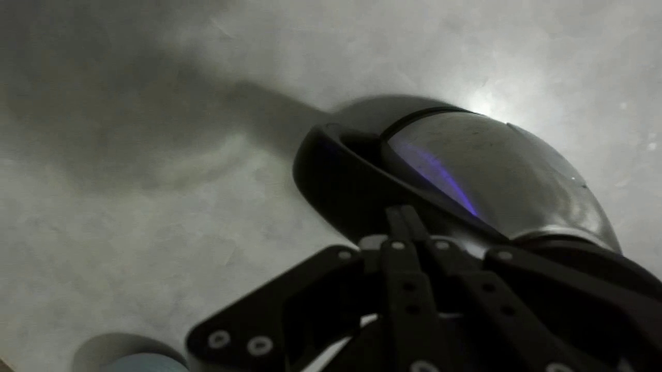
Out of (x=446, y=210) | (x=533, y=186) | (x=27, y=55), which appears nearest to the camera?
(x=446, y=210)

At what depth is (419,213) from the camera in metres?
0.171

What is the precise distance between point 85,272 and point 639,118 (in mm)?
615

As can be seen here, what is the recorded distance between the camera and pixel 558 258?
0.546 feet

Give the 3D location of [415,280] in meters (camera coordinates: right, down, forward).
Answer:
(0.022, 0.025, 0.100)

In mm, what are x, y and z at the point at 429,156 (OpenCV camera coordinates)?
(65, -21, 253)

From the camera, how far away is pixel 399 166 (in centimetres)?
26.3

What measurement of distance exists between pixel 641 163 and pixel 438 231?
335 millimetres

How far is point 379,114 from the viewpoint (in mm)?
375

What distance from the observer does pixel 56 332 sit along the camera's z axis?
1.566 ft

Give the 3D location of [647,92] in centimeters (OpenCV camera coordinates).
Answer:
(29.6, -9.0, 35.7)

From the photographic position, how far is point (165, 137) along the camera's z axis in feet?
1.290

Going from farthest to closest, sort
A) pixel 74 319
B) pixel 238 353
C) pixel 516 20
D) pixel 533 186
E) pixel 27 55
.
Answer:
pixel 74 319, pixel 27 55, pixel 516 20, pixel 533 186, pixel 238 353

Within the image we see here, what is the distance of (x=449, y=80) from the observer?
1.189ft

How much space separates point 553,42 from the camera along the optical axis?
348mm

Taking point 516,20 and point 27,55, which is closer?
point 516,20

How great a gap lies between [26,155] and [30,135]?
24 millimetres

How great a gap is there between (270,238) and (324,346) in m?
0.315

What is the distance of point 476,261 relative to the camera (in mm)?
127

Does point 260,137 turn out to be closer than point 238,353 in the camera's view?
No

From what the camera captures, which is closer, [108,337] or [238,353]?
[238,353]

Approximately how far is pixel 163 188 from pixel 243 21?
0.637 feet

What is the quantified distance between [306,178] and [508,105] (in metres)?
0.252
